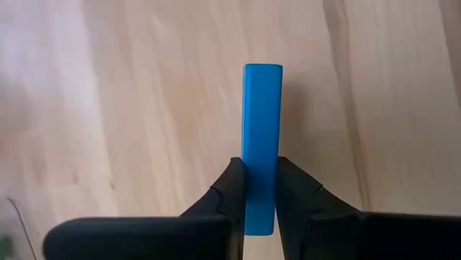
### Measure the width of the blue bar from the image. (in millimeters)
Around 15 millimetres across.

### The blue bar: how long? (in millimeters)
Approximately 73 millimetres.

